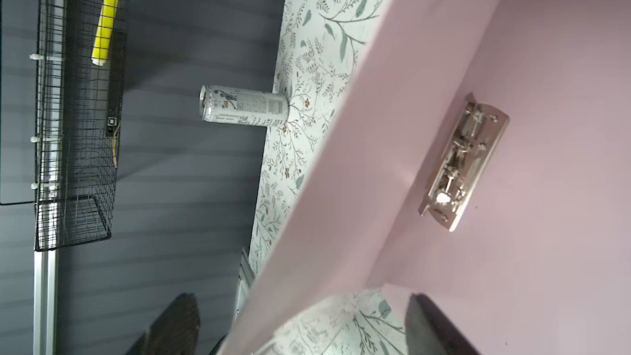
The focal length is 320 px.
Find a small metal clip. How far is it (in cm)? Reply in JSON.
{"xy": [461, 160], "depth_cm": 24.5}
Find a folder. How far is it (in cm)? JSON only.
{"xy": [599, 198], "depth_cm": 17.4}
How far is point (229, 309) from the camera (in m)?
0.777
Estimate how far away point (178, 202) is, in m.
0.660
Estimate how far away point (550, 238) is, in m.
0.193
